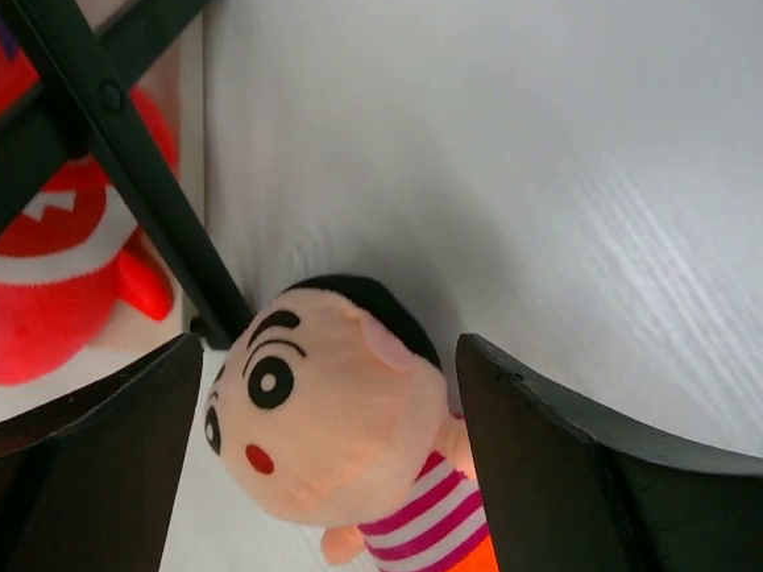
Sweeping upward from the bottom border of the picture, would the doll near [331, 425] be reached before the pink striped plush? no
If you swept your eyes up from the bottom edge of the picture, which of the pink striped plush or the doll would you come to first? the pink striped plush
